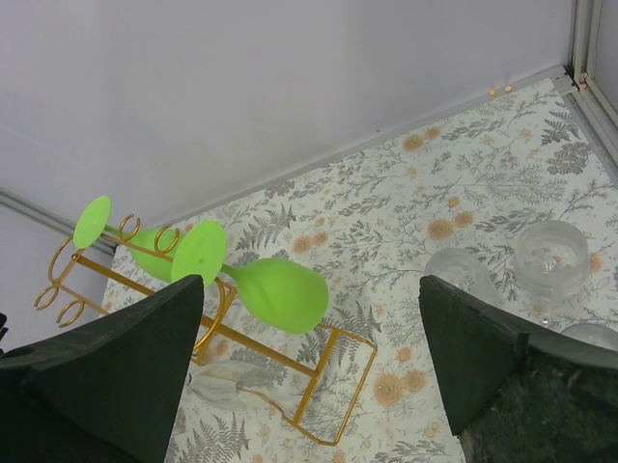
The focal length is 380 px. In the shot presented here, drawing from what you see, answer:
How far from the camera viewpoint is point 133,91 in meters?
0.672

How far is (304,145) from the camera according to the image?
0.808 metres

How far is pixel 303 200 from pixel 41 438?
2.442ft

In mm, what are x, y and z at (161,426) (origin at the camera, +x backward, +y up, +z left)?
(-109, -56, 44)

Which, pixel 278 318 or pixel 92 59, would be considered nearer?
pixel 278 318

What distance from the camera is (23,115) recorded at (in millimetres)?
702

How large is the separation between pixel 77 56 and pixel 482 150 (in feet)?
2.279

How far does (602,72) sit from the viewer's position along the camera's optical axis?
2.006ft

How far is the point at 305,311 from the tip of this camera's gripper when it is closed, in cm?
28.4

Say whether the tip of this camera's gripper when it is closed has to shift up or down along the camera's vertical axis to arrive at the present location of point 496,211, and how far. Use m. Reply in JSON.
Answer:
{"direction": "up", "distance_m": 0.056}

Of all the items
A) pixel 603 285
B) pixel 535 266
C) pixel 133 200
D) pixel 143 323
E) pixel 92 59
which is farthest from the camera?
pixel 133 200

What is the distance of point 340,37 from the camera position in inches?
23.97

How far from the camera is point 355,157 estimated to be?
30.89 inches

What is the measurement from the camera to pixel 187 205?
0.966m

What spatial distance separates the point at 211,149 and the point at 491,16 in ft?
1.859

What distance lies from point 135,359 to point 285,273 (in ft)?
1.047

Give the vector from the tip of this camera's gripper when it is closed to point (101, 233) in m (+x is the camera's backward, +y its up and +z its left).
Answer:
(-0.319, 0.021, 0.262)

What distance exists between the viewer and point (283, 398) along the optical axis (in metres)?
0.616

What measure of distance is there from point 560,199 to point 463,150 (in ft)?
0.591

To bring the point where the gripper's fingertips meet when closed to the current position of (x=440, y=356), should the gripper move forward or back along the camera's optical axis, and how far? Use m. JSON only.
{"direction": "back", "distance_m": 0.026}

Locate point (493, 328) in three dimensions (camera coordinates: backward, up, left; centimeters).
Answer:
(-8.9, -2.2, -4.3)

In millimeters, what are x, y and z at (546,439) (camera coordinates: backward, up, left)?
(-69, -38, -43)

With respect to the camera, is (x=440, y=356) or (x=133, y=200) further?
(x=133, y=200)

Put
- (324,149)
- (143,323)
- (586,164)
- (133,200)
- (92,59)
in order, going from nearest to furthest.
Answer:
1. (143,323)
2. (586,164)
3. (92,59)
4. (324,149)
5. (133,200)

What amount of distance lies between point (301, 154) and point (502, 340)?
779 millimetres

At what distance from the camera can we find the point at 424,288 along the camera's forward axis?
14.2 cm

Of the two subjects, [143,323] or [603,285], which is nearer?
[143,323]
